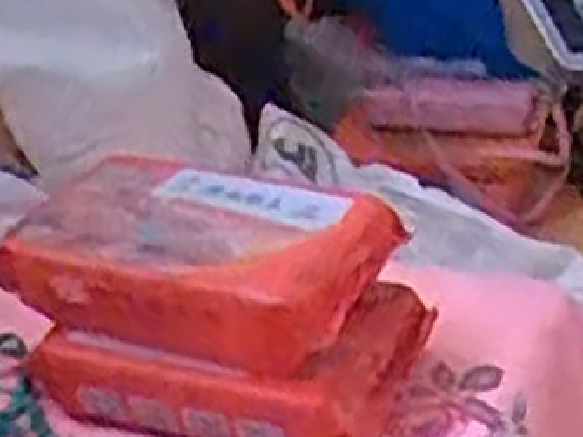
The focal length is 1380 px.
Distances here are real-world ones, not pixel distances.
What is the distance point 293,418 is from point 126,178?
0.176 meters

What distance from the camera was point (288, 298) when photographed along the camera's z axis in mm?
669

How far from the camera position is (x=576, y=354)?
2.895 ft

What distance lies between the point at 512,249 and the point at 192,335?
2.165ft

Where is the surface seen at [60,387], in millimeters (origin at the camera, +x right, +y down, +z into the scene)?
(-121, 89, 763)

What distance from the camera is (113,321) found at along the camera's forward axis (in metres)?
0.717

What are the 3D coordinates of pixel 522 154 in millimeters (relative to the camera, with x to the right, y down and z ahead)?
(297, -82, 1759)

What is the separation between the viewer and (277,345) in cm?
67.0

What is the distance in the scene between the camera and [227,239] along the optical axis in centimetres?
71.8

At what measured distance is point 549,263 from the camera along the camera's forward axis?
52.31 inches

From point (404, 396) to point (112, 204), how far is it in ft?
0.607

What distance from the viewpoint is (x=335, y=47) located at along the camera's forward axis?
1.915 metres

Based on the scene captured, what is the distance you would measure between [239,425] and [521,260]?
66.2 centimetres

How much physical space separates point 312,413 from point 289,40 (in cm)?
129.7

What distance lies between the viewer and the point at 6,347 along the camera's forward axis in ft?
2.603

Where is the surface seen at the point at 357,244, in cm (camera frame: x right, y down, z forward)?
(3.5, 1.4, 73.8)

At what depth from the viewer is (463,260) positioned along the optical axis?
1280 millimetres
